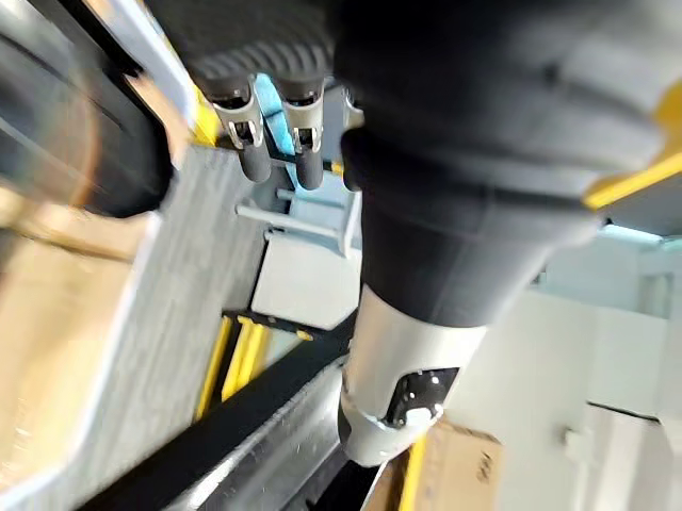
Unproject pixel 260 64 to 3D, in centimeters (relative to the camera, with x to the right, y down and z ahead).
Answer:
(-2.2, -5.0, 8.0)

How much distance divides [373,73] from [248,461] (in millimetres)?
165

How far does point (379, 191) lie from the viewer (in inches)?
2.37

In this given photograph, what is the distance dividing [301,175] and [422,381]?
0.462 feet

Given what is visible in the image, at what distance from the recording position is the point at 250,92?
12.3 centimetres

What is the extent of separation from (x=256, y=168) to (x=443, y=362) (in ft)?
0.472

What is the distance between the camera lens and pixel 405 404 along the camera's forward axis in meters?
0.088

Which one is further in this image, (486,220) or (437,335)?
(437,335)

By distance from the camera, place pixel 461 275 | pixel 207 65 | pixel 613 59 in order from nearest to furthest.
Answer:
pixel 613 59 < pixel 461 275 < pixel 207 65

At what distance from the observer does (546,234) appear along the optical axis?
0.054 meters

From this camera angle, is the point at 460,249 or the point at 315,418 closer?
the point at 460,249

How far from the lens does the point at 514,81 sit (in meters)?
0.042

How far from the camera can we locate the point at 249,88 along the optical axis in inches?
4.65

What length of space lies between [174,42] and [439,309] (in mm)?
93

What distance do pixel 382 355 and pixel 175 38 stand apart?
3.70 inches

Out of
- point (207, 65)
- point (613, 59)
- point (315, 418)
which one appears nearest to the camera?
point (613, 59)

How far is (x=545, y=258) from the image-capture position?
0.199 feet

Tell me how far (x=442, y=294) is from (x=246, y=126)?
0.125m

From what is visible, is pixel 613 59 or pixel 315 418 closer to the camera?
pixel 613 59

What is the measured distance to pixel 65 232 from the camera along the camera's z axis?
297 mm

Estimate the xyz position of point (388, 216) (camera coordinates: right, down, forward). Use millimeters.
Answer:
(7, -9, 62)

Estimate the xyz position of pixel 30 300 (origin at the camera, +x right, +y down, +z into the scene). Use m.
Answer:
(-0.286, 0.033, 0.285)

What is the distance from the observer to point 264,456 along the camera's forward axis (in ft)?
0.520
